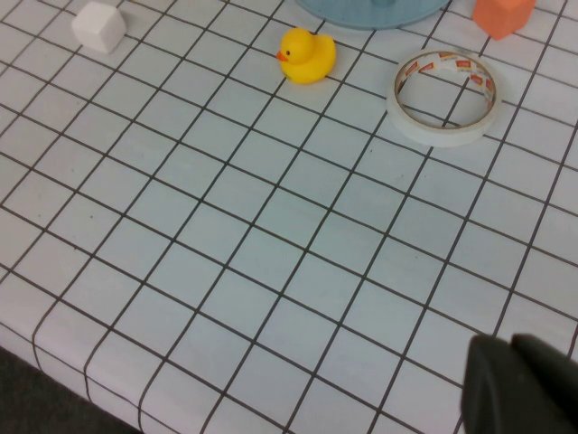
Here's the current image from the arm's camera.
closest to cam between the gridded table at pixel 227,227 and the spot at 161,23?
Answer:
the gridded table at pixel 227,227
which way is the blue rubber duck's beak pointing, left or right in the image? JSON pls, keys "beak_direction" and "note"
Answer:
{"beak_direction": "left", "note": "the duck is yellow, not blue"}
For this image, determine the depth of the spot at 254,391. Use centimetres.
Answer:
37.6 cm
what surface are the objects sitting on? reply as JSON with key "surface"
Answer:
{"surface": "white cloth with a dark grid pattern"}
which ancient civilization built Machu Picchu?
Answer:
the Inca
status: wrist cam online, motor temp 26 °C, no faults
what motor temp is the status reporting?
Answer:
The motor temp is reported as 26 °C.
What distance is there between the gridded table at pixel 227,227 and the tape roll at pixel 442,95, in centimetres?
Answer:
22.2 cm
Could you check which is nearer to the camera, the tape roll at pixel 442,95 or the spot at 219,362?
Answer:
the spot at 219,362
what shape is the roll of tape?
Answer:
a ring, open in the middle
